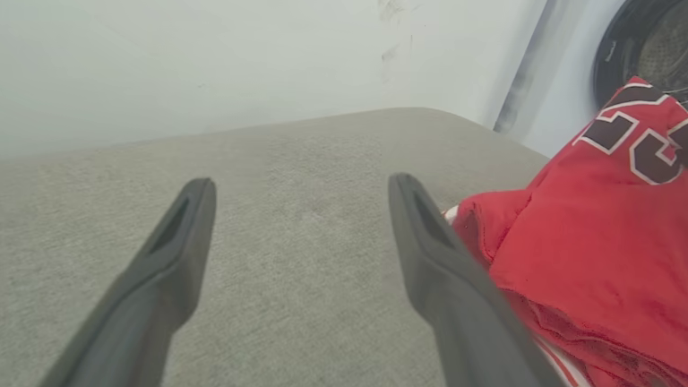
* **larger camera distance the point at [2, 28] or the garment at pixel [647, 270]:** point at [2, 28]
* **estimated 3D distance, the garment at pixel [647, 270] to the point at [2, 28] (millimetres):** 590
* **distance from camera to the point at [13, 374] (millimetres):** 178
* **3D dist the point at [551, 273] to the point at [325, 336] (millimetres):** 146
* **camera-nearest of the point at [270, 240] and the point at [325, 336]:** point at [325, 336]
